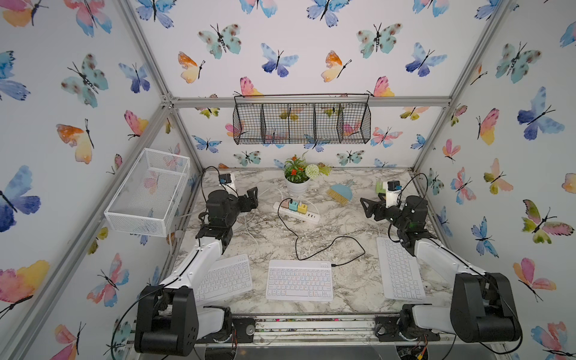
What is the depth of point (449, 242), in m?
1.014
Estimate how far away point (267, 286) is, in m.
0.844
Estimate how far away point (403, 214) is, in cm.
70.1
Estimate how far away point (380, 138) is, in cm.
113.1
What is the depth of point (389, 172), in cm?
123.0
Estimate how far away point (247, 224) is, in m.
1.016
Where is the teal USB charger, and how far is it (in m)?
(293, 206), 1.002 m
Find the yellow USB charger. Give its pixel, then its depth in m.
(302, 208), 0.993 m
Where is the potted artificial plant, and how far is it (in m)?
(298, 175), 1.006 m
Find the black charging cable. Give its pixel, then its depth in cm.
(363, 249), 94.1 cm
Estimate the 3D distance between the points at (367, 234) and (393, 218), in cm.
25.8
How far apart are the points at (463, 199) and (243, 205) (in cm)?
87.0
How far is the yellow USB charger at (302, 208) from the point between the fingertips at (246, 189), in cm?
27.1
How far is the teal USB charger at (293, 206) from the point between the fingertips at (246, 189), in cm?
24.2
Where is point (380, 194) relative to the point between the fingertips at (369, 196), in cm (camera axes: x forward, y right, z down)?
0.8, 4.4, -0.8
